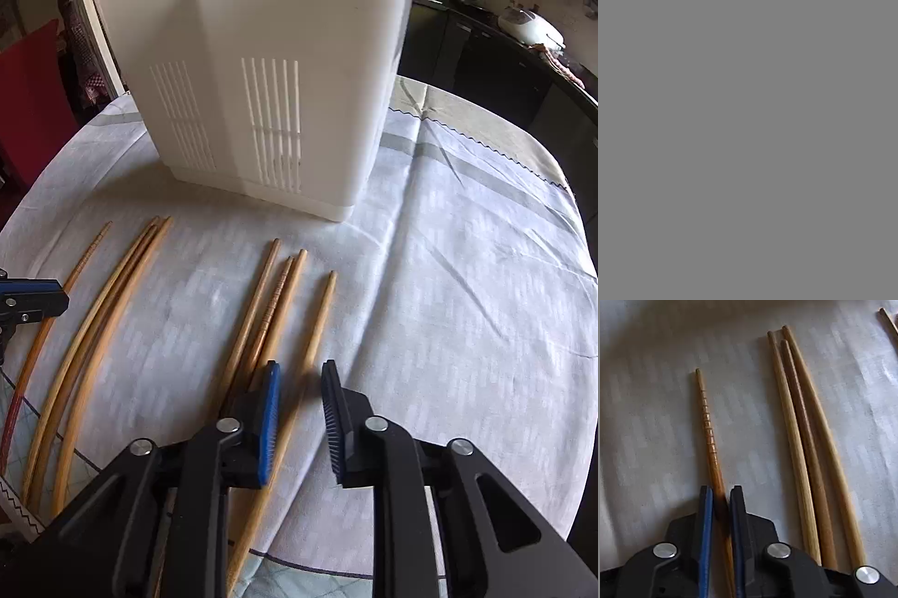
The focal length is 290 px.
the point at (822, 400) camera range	144 millimeters
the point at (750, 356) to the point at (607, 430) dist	83 millimeters
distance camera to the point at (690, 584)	73 millimeters
